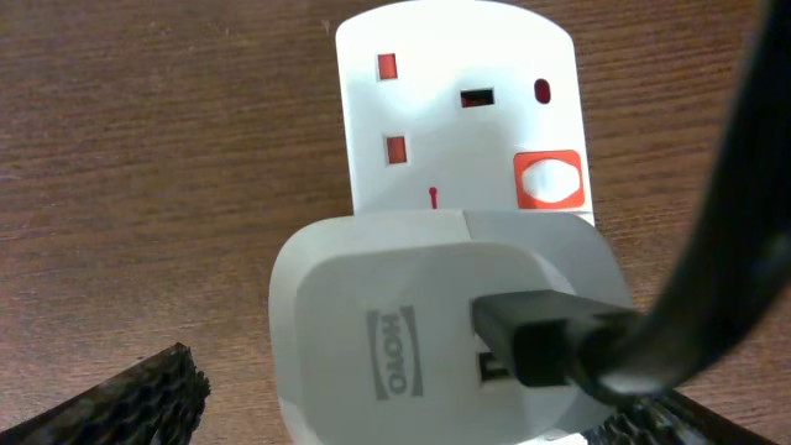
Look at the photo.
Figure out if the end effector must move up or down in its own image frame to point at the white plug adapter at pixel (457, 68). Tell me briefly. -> Up, in the camera frame.
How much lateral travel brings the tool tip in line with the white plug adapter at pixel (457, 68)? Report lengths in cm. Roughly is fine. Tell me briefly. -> 2 centimetres to the right, approximately.
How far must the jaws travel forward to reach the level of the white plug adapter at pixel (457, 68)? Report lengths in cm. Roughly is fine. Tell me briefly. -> Roughly 5 centimetres.
